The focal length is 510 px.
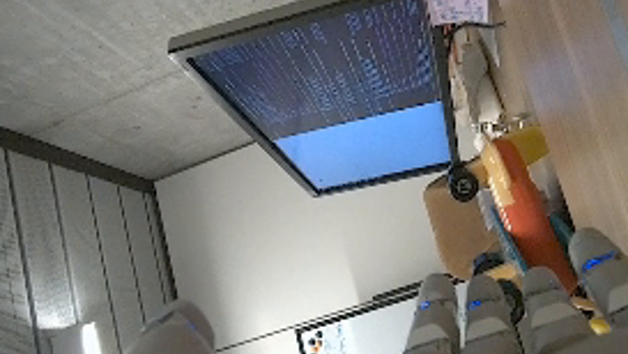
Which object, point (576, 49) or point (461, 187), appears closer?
point (576, 49)

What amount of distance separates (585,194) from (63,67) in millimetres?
1664

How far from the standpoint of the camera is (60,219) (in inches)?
80.62

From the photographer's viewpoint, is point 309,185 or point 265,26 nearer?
point 265,26

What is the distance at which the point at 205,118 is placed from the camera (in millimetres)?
2227

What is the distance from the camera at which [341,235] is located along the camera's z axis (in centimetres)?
235.1

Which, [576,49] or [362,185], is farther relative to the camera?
[362,185]

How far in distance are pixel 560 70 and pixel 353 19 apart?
31.9cm

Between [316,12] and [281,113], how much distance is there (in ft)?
0.75

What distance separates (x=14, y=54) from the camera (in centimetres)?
162.0

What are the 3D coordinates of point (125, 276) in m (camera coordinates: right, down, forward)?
(-0.811, 0.412, 2.275)

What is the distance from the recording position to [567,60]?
0.42 m

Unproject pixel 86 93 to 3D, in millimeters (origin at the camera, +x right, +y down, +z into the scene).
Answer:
(-769, -252, 1872)

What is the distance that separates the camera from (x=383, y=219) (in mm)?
2305

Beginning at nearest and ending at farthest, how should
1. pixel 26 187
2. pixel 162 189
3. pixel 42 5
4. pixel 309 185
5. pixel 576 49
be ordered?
pixel 576 49 < pixel 309 185 < pixel 42 5 < pixel 26 187 < pixel 162 189

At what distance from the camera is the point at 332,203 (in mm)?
2383

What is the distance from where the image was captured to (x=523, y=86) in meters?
0.74

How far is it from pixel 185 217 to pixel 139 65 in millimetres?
949

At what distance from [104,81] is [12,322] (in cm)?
78.7

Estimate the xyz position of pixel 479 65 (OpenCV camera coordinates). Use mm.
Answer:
(340, -204, 1035)

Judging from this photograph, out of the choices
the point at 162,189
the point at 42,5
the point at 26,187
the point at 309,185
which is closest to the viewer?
the point at 309,185

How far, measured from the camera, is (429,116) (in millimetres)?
919

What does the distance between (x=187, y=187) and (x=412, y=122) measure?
186.5cm
